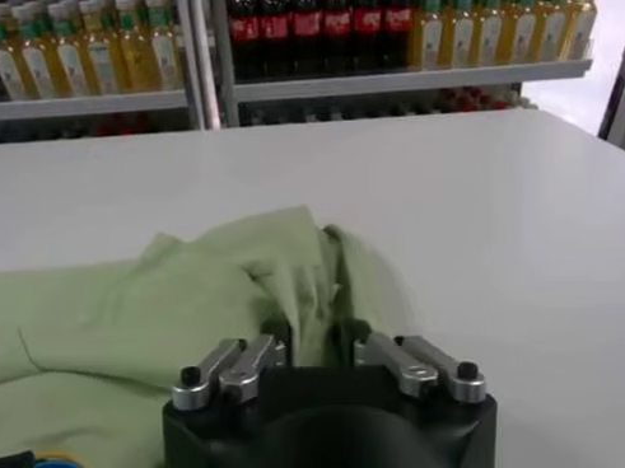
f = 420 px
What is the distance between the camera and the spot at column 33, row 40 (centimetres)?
~93.5 centimetres.
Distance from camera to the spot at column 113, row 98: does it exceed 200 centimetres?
Nope.
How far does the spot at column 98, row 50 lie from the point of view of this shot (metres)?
~0.948 metres.
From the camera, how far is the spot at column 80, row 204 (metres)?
~0.379 metres.
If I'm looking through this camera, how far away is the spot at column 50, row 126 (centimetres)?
~122.9 centimetres.
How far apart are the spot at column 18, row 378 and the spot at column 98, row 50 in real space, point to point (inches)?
~37.2 inches.
